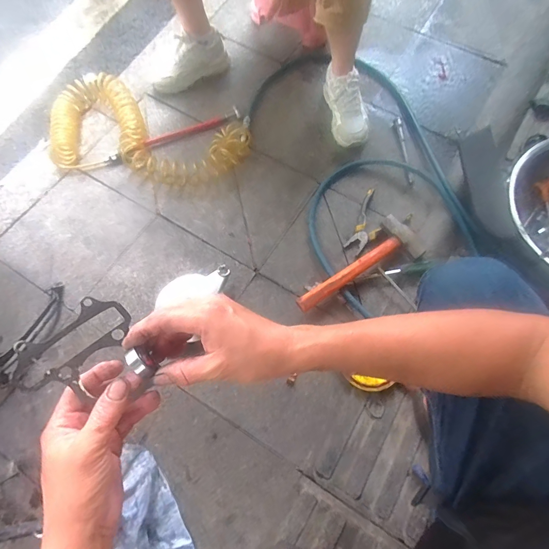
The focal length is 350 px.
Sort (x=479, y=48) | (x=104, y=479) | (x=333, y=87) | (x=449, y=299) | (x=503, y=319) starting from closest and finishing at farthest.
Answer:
(x=104, y=479), (x=503, y=319), (x=449, y=299), (x=333, y=87), (x=479, y=48)

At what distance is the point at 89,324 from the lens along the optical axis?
745mm

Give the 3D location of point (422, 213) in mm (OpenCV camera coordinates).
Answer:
(364, -151, 855)

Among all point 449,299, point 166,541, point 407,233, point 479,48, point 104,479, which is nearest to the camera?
point 104,479

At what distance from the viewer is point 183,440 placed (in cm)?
67.0

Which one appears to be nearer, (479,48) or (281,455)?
(281,455)

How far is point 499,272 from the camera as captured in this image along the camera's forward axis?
0.386m

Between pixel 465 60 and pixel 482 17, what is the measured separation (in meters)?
0.168

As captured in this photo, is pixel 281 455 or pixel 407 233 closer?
pixel 281 455

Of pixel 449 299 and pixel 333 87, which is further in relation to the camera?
pixel 333 87

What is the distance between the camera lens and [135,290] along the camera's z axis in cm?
77.7

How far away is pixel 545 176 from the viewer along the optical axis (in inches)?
31.51

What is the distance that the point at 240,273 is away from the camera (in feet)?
2.614

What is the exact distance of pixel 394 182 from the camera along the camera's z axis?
0.886 meters

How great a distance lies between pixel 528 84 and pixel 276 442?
1089 mm

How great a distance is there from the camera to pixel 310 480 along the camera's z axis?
0.631 m

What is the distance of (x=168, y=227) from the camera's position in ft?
2.770

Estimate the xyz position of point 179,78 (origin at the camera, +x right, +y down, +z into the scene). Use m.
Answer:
(-0.260, -0.534, 0.947)

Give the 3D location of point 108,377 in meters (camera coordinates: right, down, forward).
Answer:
(-0.156, 0.096, 0.324)

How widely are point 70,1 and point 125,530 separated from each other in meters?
1.451

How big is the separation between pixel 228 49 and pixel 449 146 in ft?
2.256

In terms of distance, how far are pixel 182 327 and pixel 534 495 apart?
0.401 meters

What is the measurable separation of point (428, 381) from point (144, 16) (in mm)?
1288
